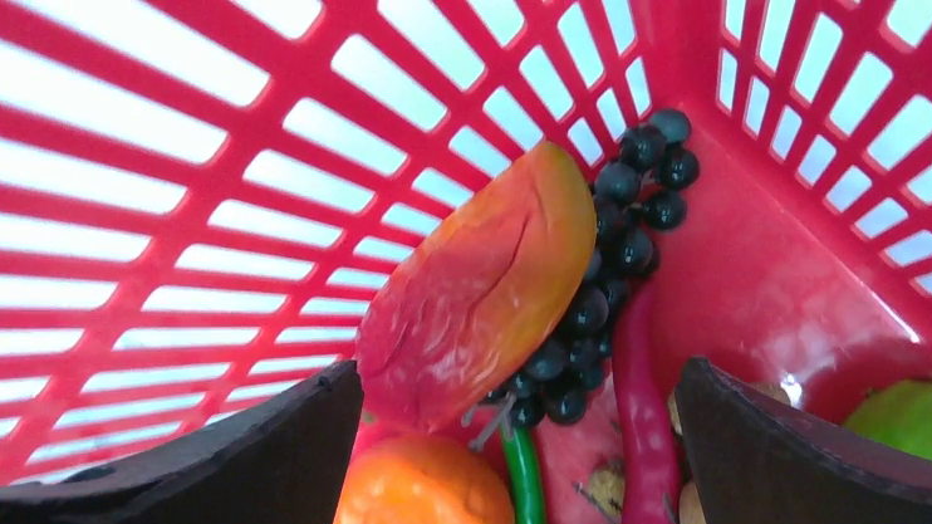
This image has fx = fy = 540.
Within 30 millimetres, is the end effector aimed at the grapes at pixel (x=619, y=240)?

No

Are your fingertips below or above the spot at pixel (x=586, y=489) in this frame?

Above

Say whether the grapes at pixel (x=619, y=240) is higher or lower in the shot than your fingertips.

Higher

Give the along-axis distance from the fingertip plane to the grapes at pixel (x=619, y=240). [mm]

Around 74 millimetres

